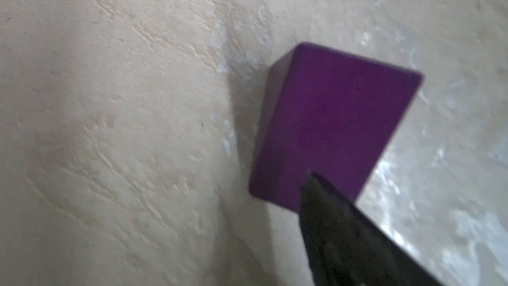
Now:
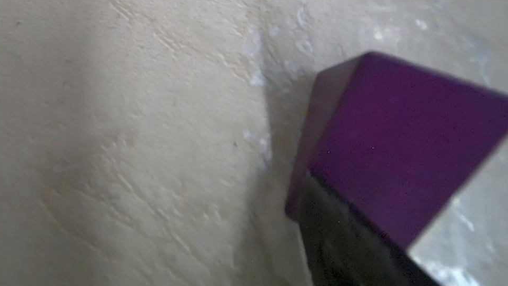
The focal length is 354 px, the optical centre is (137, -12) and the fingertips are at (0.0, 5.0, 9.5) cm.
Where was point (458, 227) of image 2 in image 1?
[387, 191]
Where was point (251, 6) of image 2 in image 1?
[219, 3]
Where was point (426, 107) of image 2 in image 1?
[350, 82]
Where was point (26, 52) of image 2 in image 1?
[16, 45]
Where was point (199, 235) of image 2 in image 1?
[170, 204]
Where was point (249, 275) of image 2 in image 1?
[213, 237]
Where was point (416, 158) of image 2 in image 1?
[344, 125]
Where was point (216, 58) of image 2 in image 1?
[187, 50]
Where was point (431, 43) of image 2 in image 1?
[370, 36]
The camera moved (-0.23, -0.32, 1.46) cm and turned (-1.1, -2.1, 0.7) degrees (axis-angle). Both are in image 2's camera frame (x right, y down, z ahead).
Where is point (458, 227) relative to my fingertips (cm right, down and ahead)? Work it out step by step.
Same point in image 1: (387, 191)
Lens distortion: small
Corrected for the turn = (387, 191) rotated by (1.1, 2.1, -0.7) degrees = (407, 184)
Shift in x = 407 − 458 = -51 px
Pixels from centre = 407 − 137 = 270 px
Depth = (focal length × move right − pixels from centre × move ahead) ÷ shift = (354 × (-0.23) − 270 × 1.46) ÷ (-51) = (-81.42 − 394.2) ÷ (-51) = -475.62 ÷ (-51) = 9.3 cm
Right of the camera ≈ 8.5 cm
Down from the camera ≈ 5.9 cm
Offset = (right, down, depth) − fingertips = (8.5, 5.9, 9.3) − (0.0, 5.0, 9.5) = (8.5, 0.9, -0.2) cm
Between the fingers? no
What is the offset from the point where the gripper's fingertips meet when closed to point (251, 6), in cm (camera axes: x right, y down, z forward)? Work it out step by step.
Same point in image 1: (219, 3)
Lens distortion: small
Corrected for the turn = (219, 3) rotated by (1.1, 2.1, -0.7) degrees = (233, -5)
Shift in x = 233 − 251 = -18 px
Pixels from centre = 233 − 137 = 96 px
Depth = (focal length × move right − pixels from centre × move ahead) ÷ shift = (354 × (-0.23) − 96 × 1.46) ÷ (-18) = (-81.42 − 140.16) ÷ (-18) = -221.58 ÷ (-18) = 12.3 cm
Right of the camera = (x − centre x) × depth ÷ focal length = (251 − 137) × 12.3 ÷ 354 = 4.0 cm
Down from the camera = (y − centre y) × depth ÷ focal length = (6 − (-12)) × 12.3 ÷ 354 = 0.6 cm
Offset = (right, down, depth) − fingertips = (4.0, 0.6, 12.3) − (0.0, 5.0, 9.5) = (4.0, -4.4, 2.8) cm
Between the fingers? no
